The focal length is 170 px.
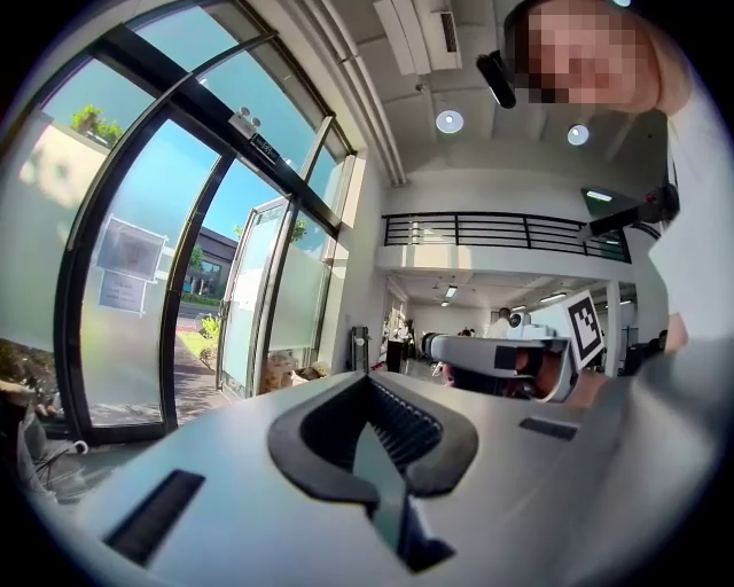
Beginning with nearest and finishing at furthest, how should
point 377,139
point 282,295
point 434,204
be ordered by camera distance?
point 282,295, point 377,139, point 434,204

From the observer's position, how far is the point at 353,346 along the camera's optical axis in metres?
2.599

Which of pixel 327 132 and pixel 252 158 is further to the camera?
pixel 327 132

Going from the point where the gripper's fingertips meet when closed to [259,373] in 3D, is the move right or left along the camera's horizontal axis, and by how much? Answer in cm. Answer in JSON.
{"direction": "left", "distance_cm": 105.3}

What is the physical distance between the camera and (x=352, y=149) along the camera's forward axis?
2.894m

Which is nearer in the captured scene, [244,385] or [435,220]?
[244,385]

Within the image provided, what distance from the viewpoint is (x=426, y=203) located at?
11.358 feet

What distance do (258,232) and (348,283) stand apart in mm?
1373

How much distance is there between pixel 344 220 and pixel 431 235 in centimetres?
181.2

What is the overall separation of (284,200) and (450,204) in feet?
10.564

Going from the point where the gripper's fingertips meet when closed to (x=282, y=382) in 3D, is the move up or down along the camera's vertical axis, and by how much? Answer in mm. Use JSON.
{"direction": "down", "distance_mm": 983}

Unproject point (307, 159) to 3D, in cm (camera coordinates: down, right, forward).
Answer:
(-181.4, -78.7, 197.4)

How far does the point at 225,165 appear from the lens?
1.053m

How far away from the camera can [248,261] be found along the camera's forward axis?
1.796 m

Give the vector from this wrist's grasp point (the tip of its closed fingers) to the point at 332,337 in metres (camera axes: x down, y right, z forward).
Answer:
(0.560, -0.455, 2.141)

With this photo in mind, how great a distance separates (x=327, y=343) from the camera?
2.251m

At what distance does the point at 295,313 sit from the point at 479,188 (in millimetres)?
4339

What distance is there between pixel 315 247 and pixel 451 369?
8.122 feet

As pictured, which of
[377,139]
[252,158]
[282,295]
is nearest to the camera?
[252,158]

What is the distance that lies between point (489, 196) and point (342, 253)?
3355mm

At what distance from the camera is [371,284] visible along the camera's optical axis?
3197 mm

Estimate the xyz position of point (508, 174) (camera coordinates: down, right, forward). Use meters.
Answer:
(-2.664, 3.246, 2.808)

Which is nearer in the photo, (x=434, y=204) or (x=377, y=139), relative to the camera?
(x=377, y=139)

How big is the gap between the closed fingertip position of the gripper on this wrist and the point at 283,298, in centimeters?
198.8

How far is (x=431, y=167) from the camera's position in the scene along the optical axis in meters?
3.535

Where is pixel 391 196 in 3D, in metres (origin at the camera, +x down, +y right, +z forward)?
(-2.274, 0.623, 3.794)

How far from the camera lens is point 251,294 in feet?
5.387
